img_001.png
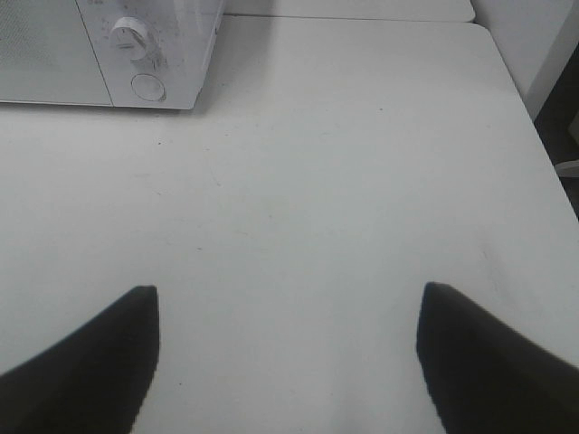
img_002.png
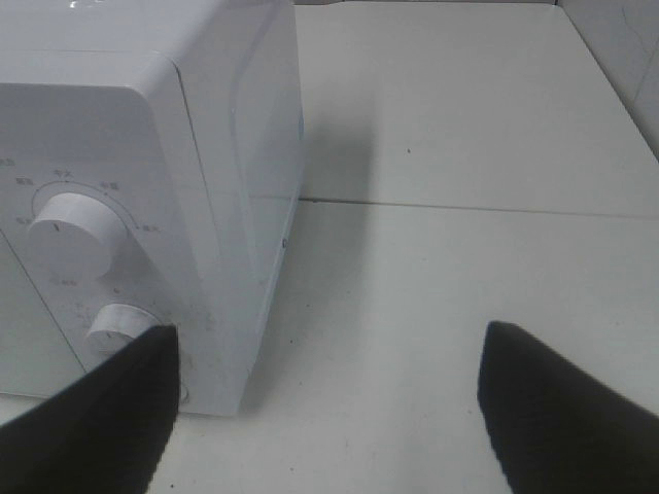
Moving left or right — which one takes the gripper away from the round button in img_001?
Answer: right
